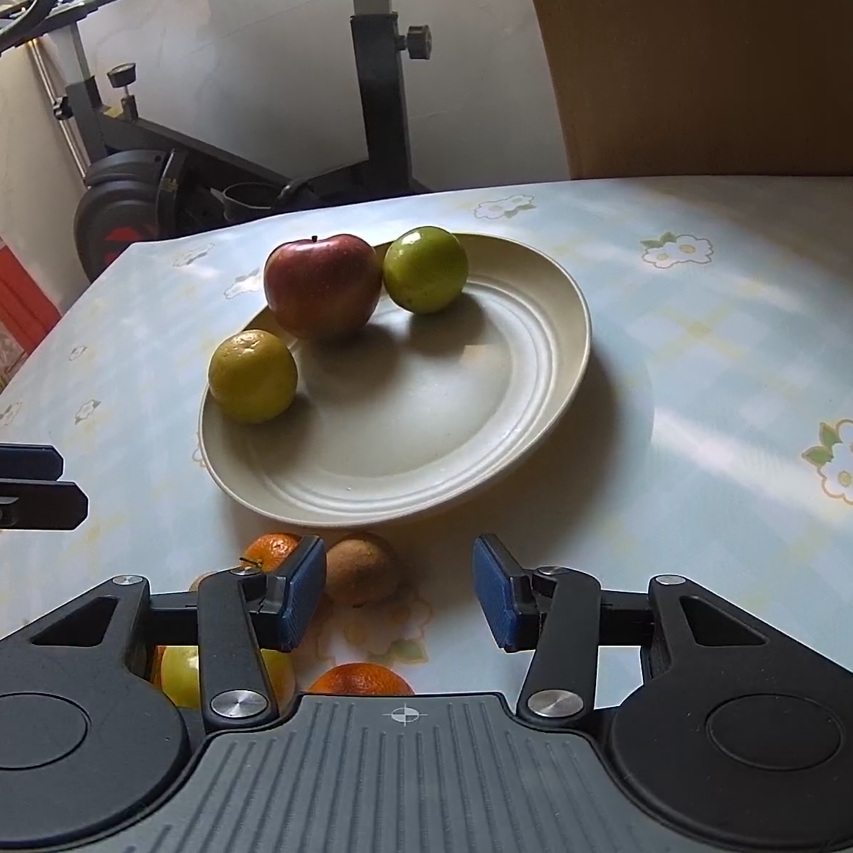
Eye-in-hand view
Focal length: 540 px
1. Please give distance of the brown kiwi at pixel (363,569) from the yellow fruit at pixel (183,674). I need it in millimetres. Digits only.
72
2. Find the distance between the red apple at pixel (321,285) and the yellow-green citrus at pixel (253,375). I need it in millimetres. Digits only.
58
3. Is the green fruit at pixel (425,268) more than 30 mm in width?
Yes.
